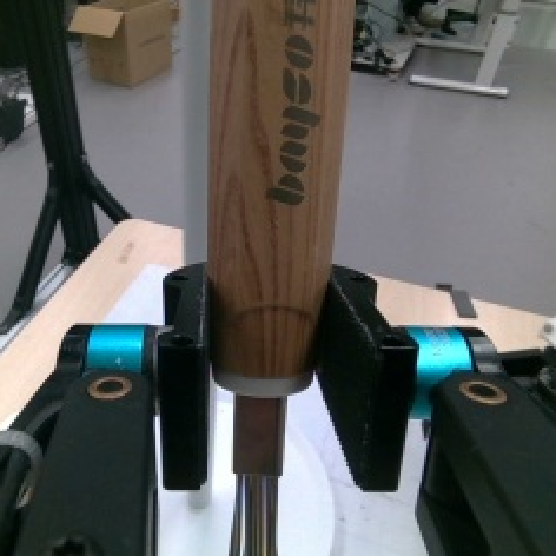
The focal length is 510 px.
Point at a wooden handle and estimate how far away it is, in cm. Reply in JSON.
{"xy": [281, 41], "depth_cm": 8.0}
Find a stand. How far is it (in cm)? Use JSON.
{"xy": [76, 192], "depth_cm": 143.2}
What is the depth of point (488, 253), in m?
1.64
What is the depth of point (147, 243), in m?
0.67
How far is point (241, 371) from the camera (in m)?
0.10
